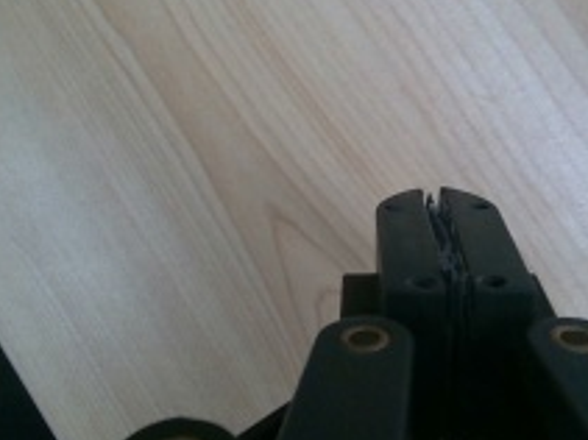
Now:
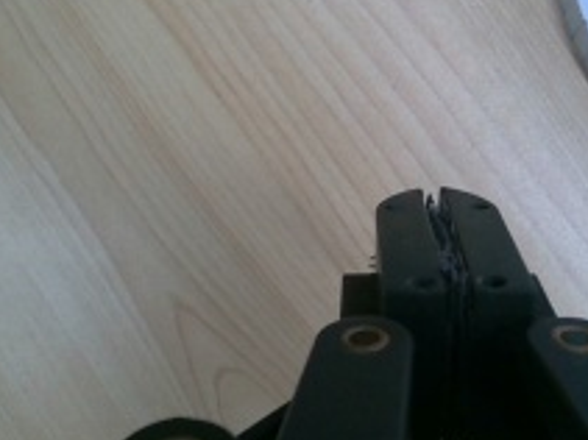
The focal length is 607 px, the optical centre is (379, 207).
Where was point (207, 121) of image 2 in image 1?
[313, 5]
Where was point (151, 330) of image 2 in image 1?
[244, 242]
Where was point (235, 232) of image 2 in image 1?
[343, 133]
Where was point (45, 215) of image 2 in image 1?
[126, 109]
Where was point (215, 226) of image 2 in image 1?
[321, 126]
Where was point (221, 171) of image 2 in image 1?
[328, 62]
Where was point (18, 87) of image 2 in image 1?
out of view
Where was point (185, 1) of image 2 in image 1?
out of view
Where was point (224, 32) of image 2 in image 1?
out of view
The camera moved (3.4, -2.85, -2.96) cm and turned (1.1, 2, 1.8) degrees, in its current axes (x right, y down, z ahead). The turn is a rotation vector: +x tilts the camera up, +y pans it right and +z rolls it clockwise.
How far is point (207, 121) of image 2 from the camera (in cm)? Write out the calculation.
Match in image 1: (313, 5)
Lens distortion: small
Without the rotation = (313, 5) rotated by (-1.1, -2, -1.8) degrees = (286, 19)
Shift in y = 19 - 121 = -102 px
Pixels from centre = 19 - 207 = -188 px
Depth = (focal length * move down - pixels from centre * move ahead) / shift = (607 * (-2.85) - (-188) * (-2.96)) / (-102) = (-1729.95 - 556.48) / (-102) = -2286.43 / (-102) = 22.4 cm
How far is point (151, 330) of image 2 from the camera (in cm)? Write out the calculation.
Match in image 1: (244, 242)
Lens distortion: small
Without the rotation = (244, 242) rotated by (-1.1, -2, -1.8) degrees = (223, 259)
Shift in x = 223 - 151 = 72 px
Pixels from centre = 223 - 379 = -156 px
Depth = (focal length * move right - pixels from centre * move ahead) / shift = (607 * 3.4 - (-156) * (-2.96)) / 72 = (2063.8 - 461.76) / 72 = 1602.04 / 72 = 22.3 cm
